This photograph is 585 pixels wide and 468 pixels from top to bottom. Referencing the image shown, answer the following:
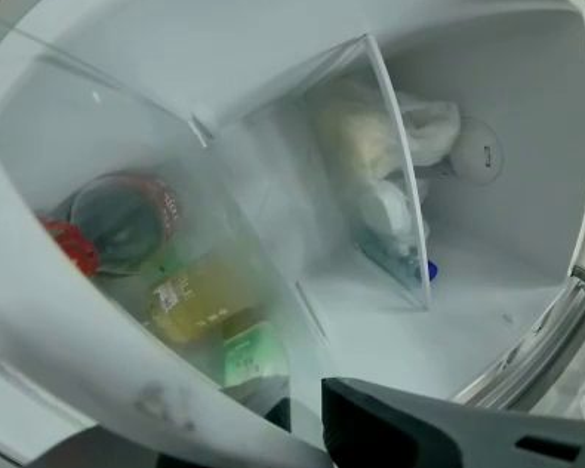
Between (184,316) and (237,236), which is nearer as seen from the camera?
(184,316)

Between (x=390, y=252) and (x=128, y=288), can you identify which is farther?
(x=390, y=252)

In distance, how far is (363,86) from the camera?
386 millimetres

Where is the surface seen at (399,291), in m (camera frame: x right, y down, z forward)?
(0.215, 0.110, 0.411)

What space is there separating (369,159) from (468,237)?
31.2 cm

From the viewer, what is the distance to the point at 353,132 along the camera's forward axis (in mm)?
343

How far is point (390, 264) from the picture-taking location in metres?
0.44

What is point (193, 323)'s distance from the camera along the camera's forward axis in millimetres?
267

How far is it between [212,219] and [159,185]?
0.24 meters

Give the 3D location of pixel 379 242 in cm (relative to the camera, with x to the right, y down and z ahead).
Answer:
(18.0, 1.4, 44.5)

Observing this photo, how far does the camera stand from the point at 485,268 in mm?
347

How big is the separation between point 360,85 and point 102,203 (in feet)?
1.47

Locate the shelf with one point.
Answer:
[12,299]

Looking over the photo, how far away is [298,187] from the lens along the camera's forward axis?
516 millimetres

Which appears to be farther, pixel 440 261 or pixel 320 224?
pixel 320 224

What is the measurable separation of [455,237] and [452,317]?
0.731ft

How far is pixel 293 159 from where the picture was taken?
0.49 metres

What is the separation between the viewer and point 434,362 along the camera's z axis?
0.878 ft
